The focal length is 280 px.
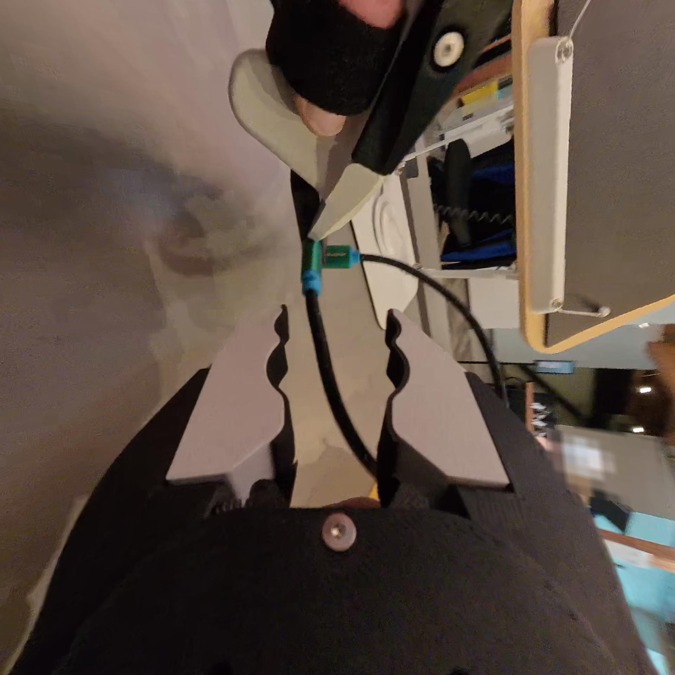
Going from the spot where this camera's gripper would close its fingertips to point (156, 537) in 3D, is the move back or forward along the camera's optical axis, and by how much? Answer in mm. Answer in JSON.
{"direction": "back", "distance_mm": 101}

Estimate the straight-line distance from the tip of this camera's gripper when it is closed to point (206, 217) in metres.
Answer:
0.095

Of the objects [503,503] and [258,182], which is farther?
[258,182]

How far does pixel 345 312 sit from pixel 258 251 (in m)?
0.116

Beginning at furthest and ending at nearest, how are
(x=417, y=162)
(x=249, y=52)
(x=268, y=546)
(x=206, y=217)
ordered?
(x=417, y=162) → (x=206, y=217) → (x=249, y=52) → (x=268, y=546)

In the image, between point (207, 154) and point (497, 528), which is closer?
point (497, 528)

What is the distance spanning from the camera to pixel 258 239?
0.197 m

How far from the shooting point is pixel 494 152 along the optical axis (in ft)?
5.477

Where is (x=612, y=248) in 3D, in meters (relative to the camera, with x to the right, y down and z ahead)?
(0.274, -0.089, 0.282)

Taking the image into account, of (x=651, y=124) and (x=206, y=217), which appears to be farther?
(x=651, y=124)

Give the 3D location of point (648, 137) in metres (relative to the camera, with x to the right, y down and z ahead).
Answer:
(0.274, -0.176, 0.249)

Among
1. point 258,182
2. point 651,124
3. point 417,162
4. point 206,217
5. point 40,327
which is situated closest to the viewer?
point 40,327

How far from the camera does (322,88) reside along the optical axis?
0.257 ft

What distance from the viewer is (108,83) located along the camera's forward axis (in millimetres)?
127

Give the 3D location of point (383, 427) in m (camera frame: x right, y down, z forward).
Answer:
(0.013, 0.025, 0.079)

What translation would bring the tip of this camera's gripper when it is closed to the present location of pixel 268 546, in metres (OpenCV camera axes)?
(-0.012, 0.050, -0.105)

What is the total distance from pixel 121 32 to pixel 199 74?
0.127 feet

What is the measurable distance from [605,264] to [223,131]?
1.199 ft

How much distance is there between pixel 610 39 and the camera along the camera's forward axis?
0.212 meters

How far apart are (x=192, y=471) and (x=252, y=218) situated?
0.173m

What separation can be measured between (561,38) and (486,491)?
0.296 m

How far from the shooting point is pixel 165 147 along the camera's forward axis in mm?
147

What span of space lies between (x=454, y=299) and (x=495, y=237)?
163.4 centimetres

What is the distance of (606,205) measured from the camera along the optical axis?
0.861 ft

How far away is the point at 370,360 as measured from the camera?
1.083 ft

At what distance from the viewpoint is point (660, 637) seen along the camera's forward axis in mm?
4296

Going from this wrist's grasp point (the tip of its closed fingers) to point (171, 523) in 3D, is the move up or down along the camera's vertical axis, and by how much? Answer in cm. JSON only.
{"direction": "down", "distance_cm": 5.0}
